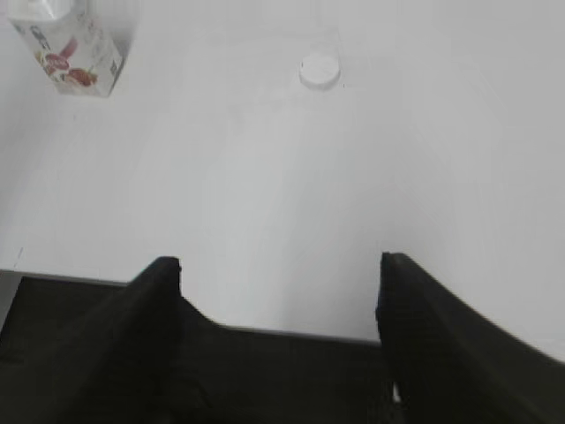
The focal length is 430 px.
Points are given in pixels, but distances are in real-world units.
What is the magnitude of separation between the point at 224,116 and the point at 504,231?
0.262 m

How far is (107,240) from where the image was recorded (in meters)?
0.361

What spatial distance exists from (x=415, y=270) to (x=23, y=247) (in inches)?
14.13

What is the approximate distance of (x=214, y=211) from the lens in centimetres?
36.7

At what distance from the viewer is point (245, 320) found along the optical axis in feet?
1.064

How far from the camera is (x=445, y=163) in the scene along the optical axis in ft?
1.228

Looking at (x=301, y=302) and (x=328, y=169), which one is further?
(x=328, y=169)

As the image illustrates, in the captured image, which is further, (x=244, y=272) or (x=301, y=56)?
(x=301, y=56)

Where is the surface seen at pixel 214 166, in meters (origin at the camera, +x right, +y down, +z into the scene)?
(-0.063, -0.026, 0.388)

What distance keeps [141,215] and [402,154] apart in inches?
9.11

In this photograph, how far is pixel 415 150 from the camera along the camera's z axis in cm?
38.2

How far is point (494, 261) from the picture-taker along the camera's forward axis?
1.093ft

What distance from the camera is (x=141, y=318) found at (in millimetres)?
91

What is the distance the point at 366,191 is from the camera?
367 millimetres

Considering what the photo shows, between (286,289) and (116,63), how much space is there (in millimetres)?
283

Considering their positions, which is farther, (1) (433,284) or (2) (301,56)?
(2) (301,56)

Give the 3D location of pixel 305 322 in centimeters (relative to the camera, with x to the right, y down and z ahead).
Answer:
(1.6, 9.4, 32.1)

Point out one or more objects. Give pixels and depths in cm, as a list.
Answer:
- cap (318,70): 42.6 cm
- bottle (71,49): 38.0 cm
